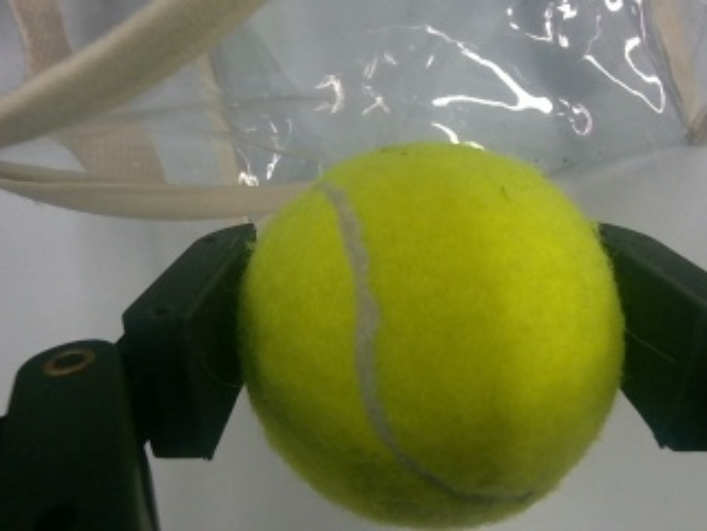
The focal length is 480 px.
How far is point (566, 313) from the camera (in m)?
0.071
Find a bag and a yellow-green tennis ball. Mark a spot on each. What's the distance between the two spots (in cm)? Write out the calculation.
Bag: pixel (171, 109), depth ≈ 26.1 cm
Yellow-green tennis ball: pixel (434, 326), depth ≈ 6.6 cm
Gap across the image ≈ 15.5 cm
Depth gap = 26.1 − 6.6 = 19.5 cm
Total distance = √(gap across the image² + depth gap²) = √(15.5² + 19.5²) = 24.9 cm
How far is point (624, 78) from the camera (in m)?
0.250
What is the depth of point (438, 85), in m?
0.256
